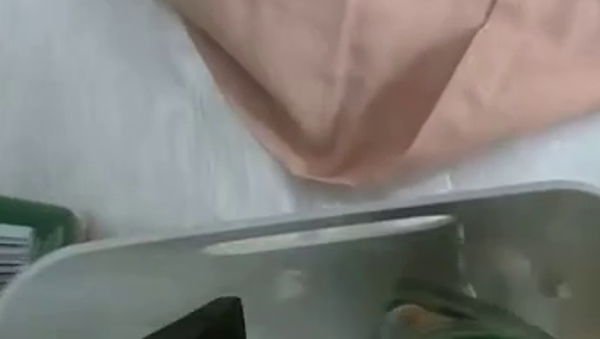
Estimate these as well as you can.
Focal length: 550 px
For point (x=294, y=254) versus point (x=140, y=0), closer to the camera is point (x=294, y=254).
Of point (x=135, y=176) and point (x=333, y=41), the one nearer the lens is point (x=333, y=41).
Point (x=254, y=302) lies at roughly seven inches from the camera.
Looking through the camera, point (x=14, y=179) is about eight inches away.
